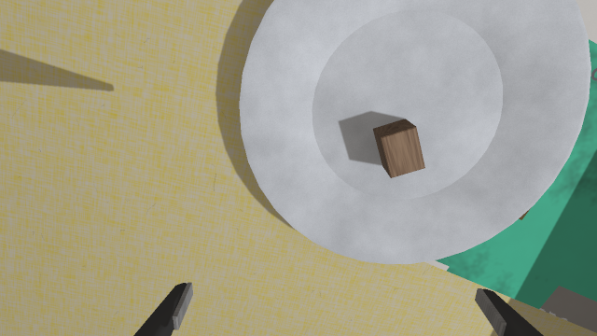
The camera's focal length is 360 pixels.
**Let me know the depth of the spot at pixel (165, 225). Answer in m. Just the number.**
0.333

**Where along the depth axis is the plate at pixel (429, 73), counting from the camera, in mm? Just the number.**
282

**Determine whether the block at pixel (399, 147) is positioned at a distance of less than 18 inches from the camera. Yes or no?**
yes

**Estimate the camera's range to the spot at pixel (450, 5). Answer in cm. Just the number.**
26.5

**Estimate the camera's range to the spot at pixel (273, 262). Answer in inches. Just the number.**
13.7

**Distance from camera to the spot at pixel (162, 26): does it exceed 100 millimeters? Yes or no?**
yes

